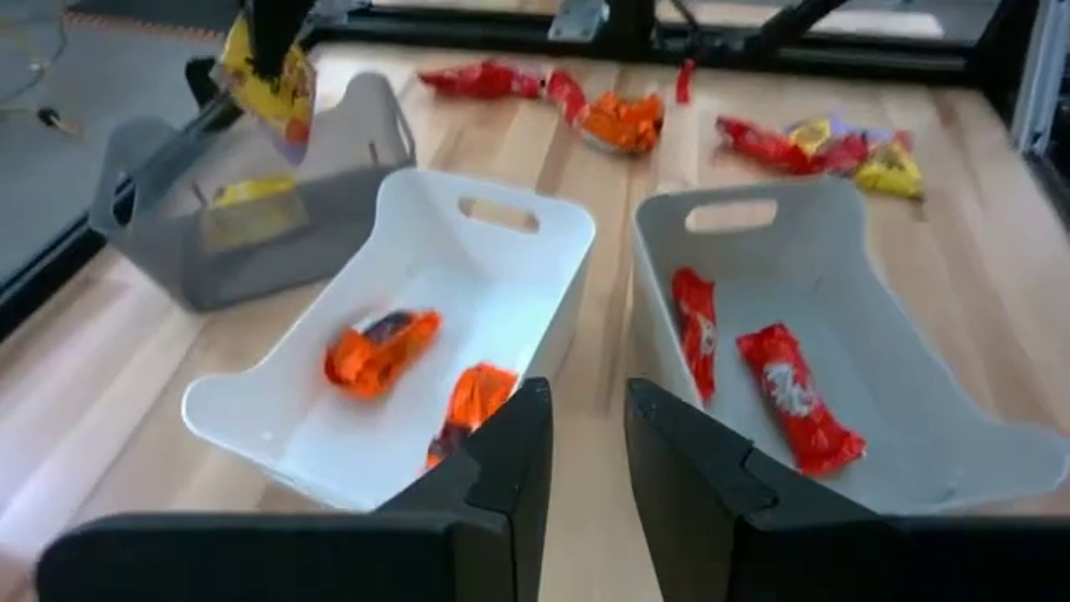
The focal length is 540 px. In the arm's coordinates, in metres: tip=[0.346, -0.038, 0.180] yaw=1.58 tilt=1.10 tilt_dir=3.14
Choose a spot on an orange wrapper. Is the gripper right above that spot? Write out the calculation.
Orange wrapper: pixel (370, 358)
Spot straight below the gripper: below the picture
Error right in the picture ≈ -0.104 m
Error up in the picture ≈ 0.126 m
Picture right, in the arm's axes = (cos(yaw), sin(yaw)) = (cos(1.58), sin(1.58)) = (-0.009, 1.000)
Picture up, in the arm's axes = (-sin(yaw), cos(yaw)) = (-1.000, -0.009)
Move = error right · picture right + error up · picture up = -0.104 · (-0.009, 1.000) + 0.126 · (-1.000, -0.009) = (-0.125, -0.105) m
Goal = tip + move = (0.346, -0.038) + (-0.125, -0.105) = (0.221, -0.143) m
Length of the move = √((-0.125)² + (-0.105)²) = 0.163 m
Lined up (within 0.02 m)? 0.163 ≥ 0.02, so no
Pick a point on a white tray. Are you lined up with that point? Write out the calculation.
White tray: pixel (455, 265)
Spot straight below the gripper: below the picture
Error right in the picture ≈ -0.067 m
Error up in the picture ≈ 0.221 m
Picture right, in the arm's axes = (cos(yaw), sin(yaw)) = (cos(1.58), sin(1.58)) = (-0.009, 1.000)
Picture up, in the arm's axes = (-sin(yaw), cos(yaw)) = (-1.000, -0.009)
Move = error right · picture right + error up · picture up = -0.067 · (-0.009, 1.000) + 0.221 · (-1.000, -0.009) = (-0.220, -0.069) m
Goal = tip + move = (0.346, -0.038) + (-0.220, -0.069) = (0.126, -0.107) m
Length of the move = √((-0.220)² + (-0.069)²) = 0.231 m
Lined up (within 0.02 m)? 0.231 ≥ 0.02, so no
